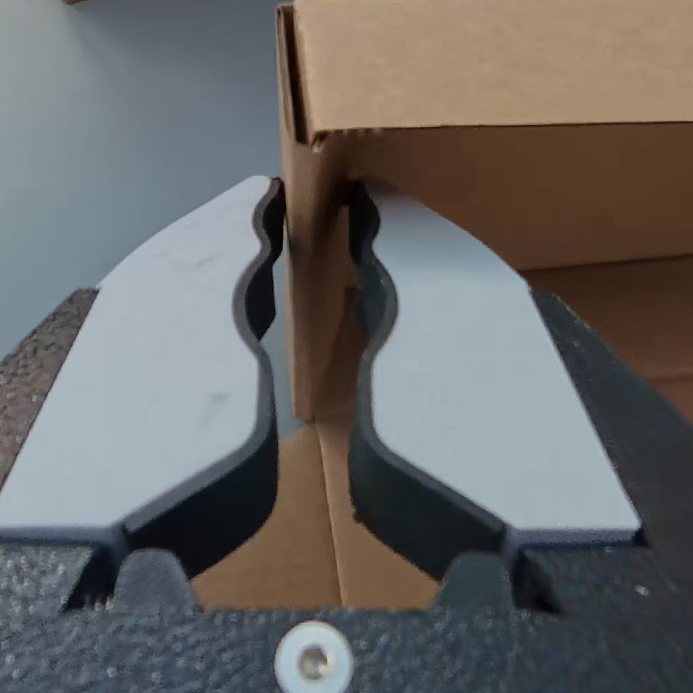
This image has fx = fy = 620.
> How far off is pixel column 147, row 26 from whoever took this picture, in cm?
24.7 centimetres
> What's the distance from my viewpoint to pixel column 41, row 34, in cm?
24.0 centimetres
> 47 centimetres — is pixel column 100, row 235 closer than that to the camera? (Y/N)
Y
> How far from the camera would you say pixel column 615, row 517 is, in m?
0.069 metres
